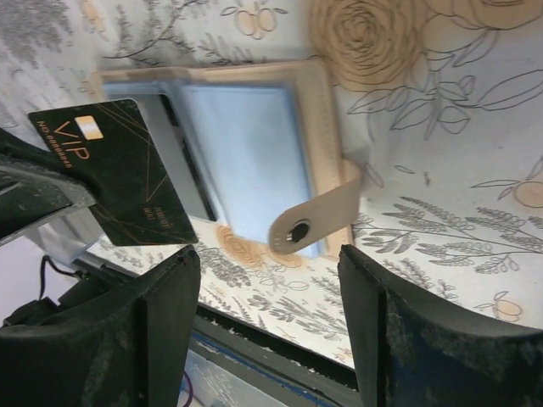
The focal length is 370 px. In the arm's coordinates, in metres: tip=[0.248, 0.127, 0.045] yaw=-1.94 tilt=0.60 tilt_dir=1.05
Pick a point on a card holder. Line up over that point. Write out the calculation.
Card holder: pixel (318, 220)
Going straight down, the gripper lands at: (320, 193)
Gap right in the picture ≈ 0.015 m
Gap up in the picture ≈ 0.017 m (measured in the arm's xy plane; from this camera angle, the point appears below the landing spot)
Picture right, in the arm's axes = (cos(yaw), sin(yaw)) = (cos(-1.94), sin(-1.94)) = (-0.361, -0.933)
Picture up, in the arm's axes = (-sin(yaw), cos(yaw)) = (0.933, -0.361)
Move = gap right * picture right + gap up * picture up = 0.015 * (-0.361, -0.933) + 0.017 * (0.933, -0.361) = (0.010, -0.020) m
Goal = tip + move = (0.248, 0.127) + (0.010, -0.020) = (0.258, 0.107) m
Distance to move = sqrt(0.010^2 + (-0.020)^2) = 0.022 m
Lined up to begin with (within 0.02 m)? 0.022 >= 0.02, so no
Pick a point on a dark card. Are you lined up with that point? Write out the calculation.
Dark card: pixel (96, 135)
Going straight down, the gripper lands at: (320, 193)
Gap right in the picture ≈ -0.086 m
Gap up in the picture ≈ 0.029 m
Picture right, in the arm's axes = (cos(yaw), sin(yaw)) = (cos(-1.94), sin(-1.94)) = (-0.361, -0.933)
Picture up, in the arm's axes = (-sin(yaw), cos(yaw)) = (0.933, -0.361)
Move = gap right * picture right + gap up * picture up = -0.086 * (-0.361, -0.933) + 0.029 * (0.933, -0.361) = (0.058, 0.070) m
Goal = tip + move = (0.248, 0.127) + (0.058, 0.070) = (0.306, 0.197) m
Distance to move = sqrt(0.058^2 + 0.070^2) = 0.091 m
Lined up (within 0.02 m)? 0.091 >= 0.02, so no
